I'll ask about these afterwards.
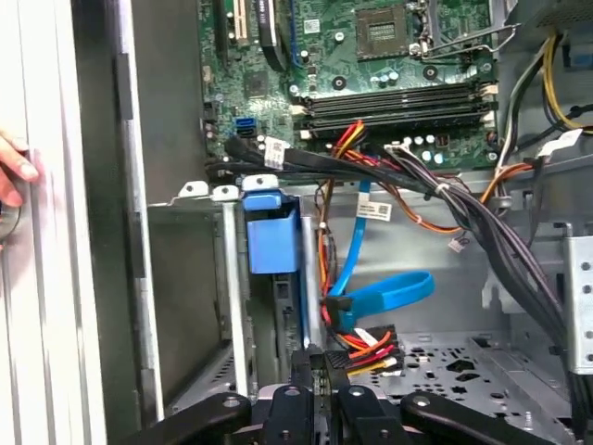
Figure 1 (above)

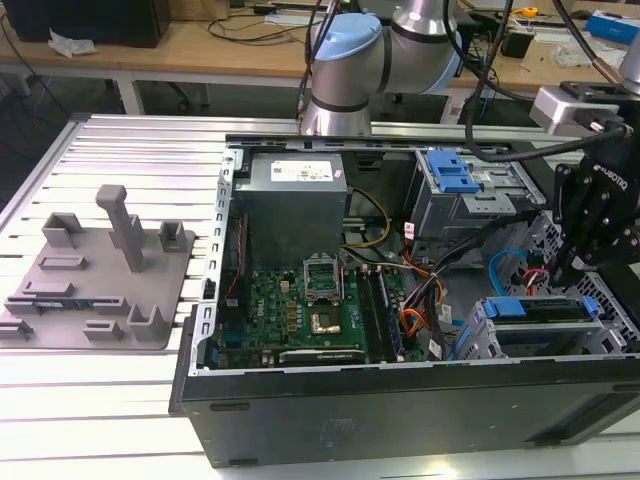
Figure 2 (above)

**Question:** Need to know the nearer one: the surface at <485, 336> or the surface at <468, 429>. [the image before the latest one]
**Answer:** The surface at <468, 429>

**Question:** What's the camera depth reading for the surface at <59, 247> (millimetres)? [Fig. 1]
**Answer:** 368 millimeters

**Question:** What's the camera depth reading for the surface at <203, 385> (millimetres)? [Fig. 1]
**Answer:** 230 millimeters

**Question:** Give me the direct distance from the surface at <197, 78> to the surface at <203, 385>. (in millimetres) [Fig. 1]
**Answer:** 245 millimeters

